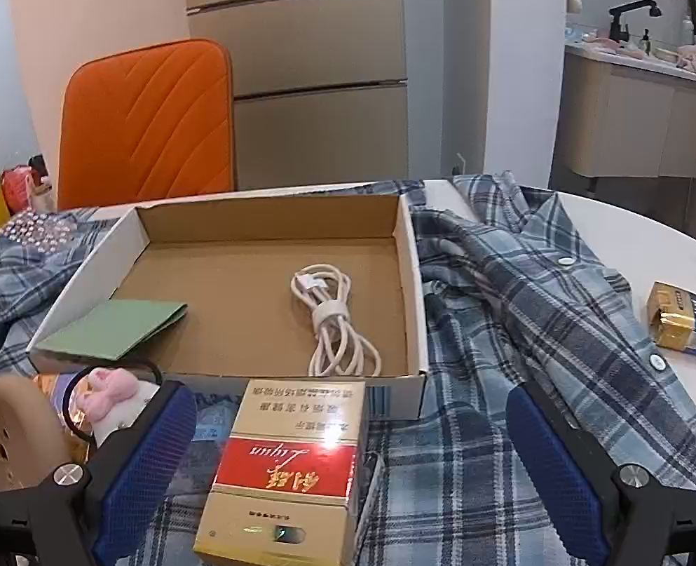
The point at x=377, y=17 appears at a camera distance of 0.875 m.
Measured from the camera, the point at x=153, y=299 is 0.311 m away.
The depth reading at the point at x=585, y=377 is 0.205 m.
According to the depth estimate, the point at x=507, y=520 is 0.168 m from the camera.
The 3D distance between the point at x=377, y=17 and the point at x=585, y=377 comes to 0.953 m.
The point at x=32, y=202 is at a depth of 2.053 m.
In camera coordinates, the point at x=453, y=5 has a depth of 1.186 m.
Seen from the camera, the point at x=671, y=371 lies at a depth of 0.211 m.
